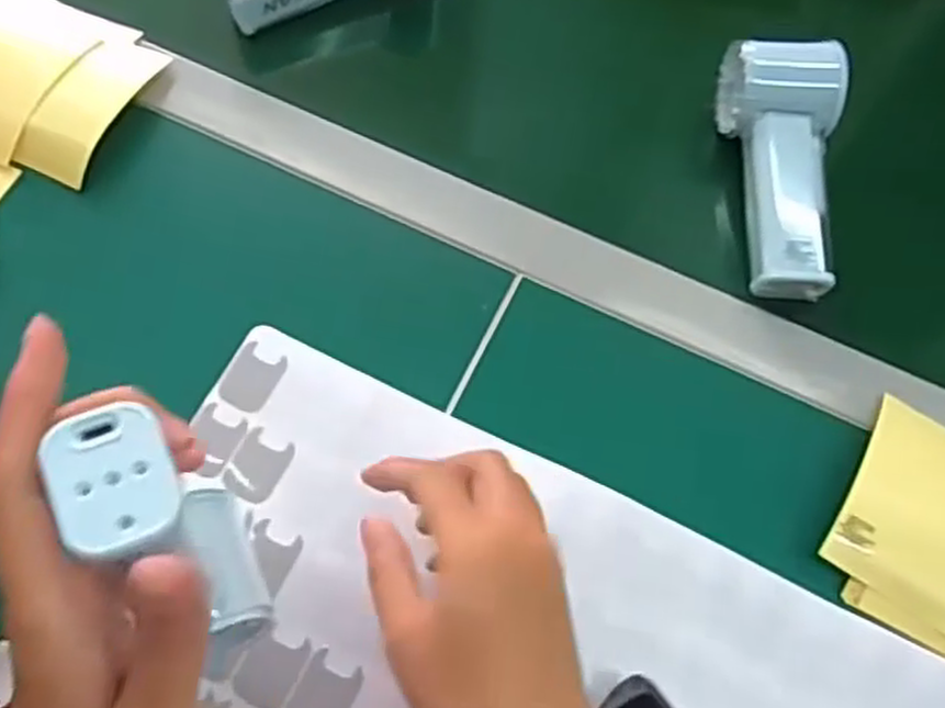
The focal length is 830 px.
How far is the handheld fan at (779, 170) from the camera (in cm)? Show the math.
Opposite edges: (783, 40), (766, 299)
Actual size: about 14.4 cm
Size in pixels = sqrt((783 - 766)^2 + (299 - 40)^2) = 260 px
Depth = focal length * actual size / size in pixels = 830 * 14.4 / 260 = 46.0 cm
